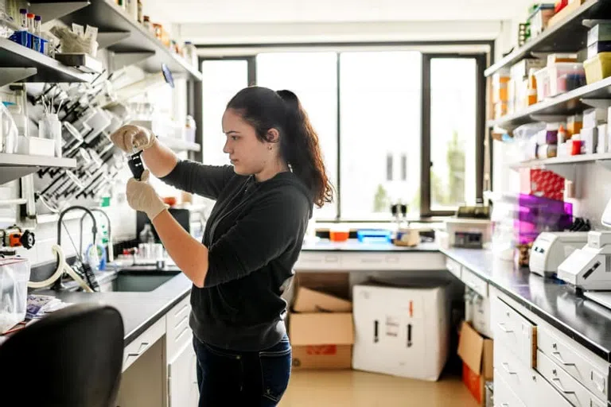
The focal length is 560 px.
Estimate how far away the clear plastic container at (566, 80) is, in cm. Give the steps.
Edges: (547, 75), (584, 75)
Actual size ≈ 16.8 cm
Size in the image = 584 - 547 = 37 px
Depth = focal length × actual size / size in the image = 560 × 16.8 / 37 = 254.3 cm
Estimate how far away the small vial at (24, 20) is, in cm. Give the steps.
Edges: (23, 8), (23, 30)
Actual size ≈ 7.2 cm
Size in the image = 30 - 8 = 22 px
Depth = focal length × actual size / size in the image = 560 × 7.2 / 22 = 183.3 cm
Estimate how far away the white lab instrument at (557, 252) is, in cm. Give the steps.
Edges: (533, 243), (587, 243)
Actual size ≈ 24.4 cm
Size in the image = 587 - 533 = 54 px
Depth = focal length × actual size / size in the image = 560 × 24.4 / 54 = 253.0 cm
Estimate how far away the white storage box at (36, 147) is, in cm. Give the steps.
Edges: (17, 144), (55, 147)
Actual size ≈ 11.8 cm
Size in the image = √((55 - 17)² + (147 - 144)²) = 38 px
Depth = focal length × actual size / size in the image = 560 × 11.8 / 38 = 173.9 cm
